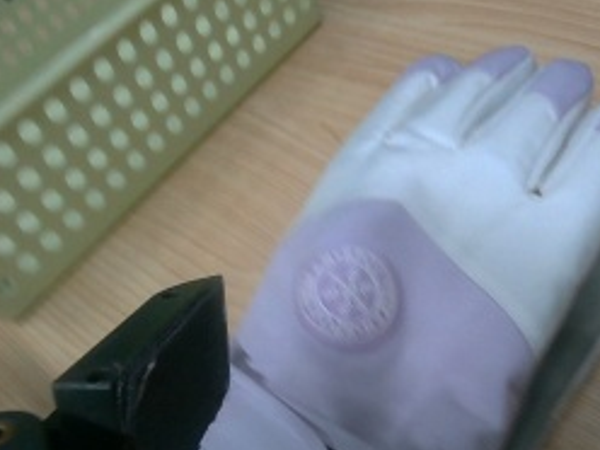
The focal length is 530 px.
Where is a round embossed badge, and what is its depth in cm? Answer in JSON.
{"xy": [347, 281], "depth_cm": 14.4}
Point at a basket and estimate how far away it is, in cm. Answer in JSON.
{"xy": [44, 97], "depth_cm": 23.0}
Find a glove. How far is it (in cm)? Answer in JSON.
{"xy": [436, 255], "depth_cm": 15.1}
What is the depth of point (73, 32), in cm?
40.9
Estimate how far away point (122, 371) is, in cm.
6.4
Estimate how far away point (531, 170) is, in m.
0.158
